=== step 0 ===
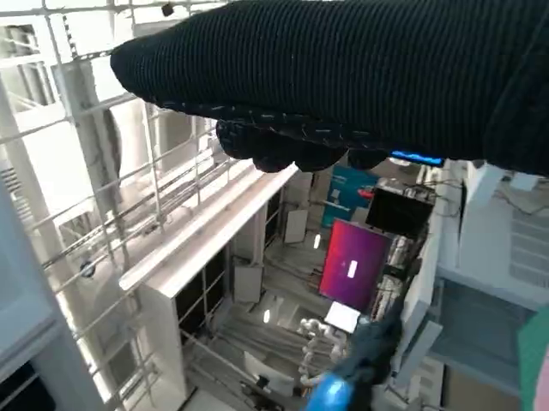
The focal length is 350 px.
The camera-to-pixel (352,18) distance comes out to 6.1 centimeters.
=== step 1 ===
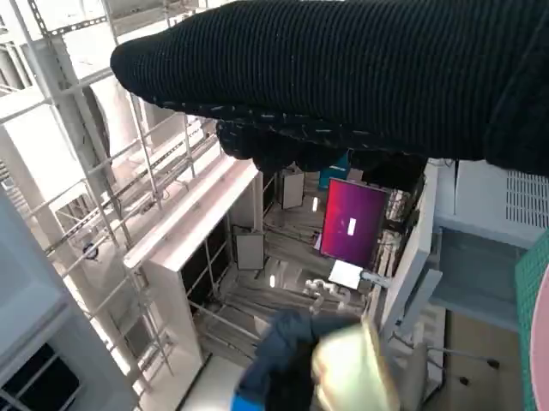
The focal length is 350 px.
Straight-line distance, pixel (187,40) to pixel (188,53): 0.3 centimeters.
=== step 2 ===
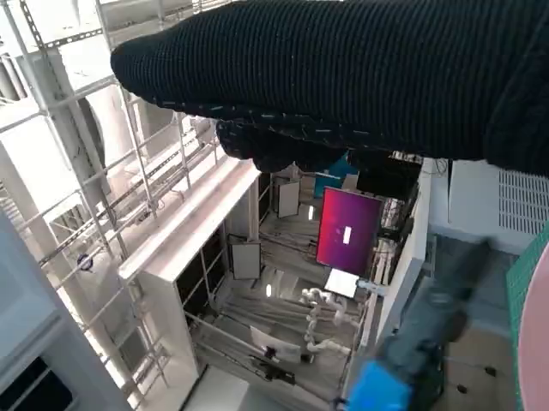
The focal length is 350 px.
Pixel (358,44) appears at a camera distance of 8.5 centimeters.
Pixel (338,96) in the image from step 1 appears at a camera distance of 6.4 centimeters.
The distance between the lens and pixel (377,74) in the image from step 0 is 6.0 centimeters.
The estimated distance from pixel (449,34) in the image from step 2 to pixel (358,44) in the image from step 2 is 2.0 centimeters.
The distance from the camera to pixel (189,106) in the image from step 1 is 8.1 centimeters.
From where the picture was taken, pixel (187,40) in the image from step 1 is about 7.3 centimeters away.
